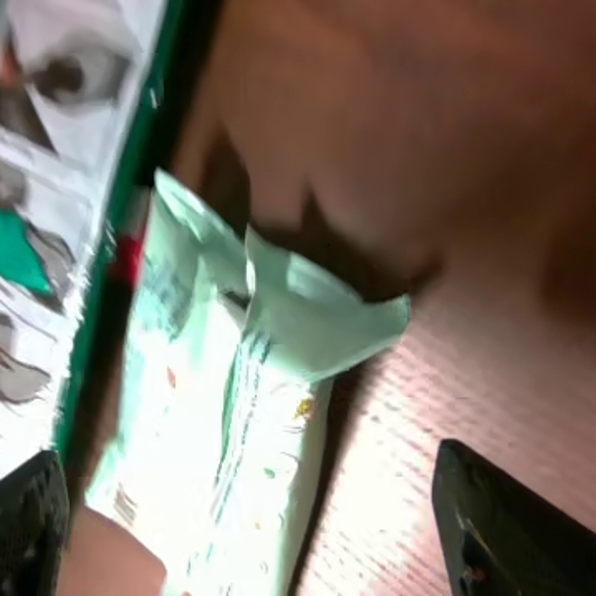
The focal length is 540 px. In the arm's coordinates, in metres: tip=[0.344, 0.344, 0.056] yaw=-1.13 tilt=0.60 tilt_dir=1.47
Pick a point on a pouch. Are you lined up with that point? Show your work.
Pouch: pixel (229, 432)
Spot straight below the gripper: (313, 430)
Offset right in the picture ≈ -0.024 m
Offset up in the picture ≈ -0.005 m
Picture right, in the arm's axes = (cos(yaw), sin(yaw)) = (cos(-1.13), sin(-1.13)) = (0.427, -0.904)
Picture up, in the arm's axes = (-sin(yaw), cos(yaw)) = (0.904, 0.427)
Move = offset right · picture right + offset up · picture up = -0.024 · (0.427, -0.904) + (-0.005) · (0.904, 0.427) = (-0.015, 0.020) m
New position = tip + move = (0.344, 0.344) + (-0.015, 0.020) = (0.329, 0.364) m
Length of the move = √((-0.015)² + 0.020²) = 0.025 m
Lined up (within 0.02 m)? 0.025 ≥ 0.02, so no
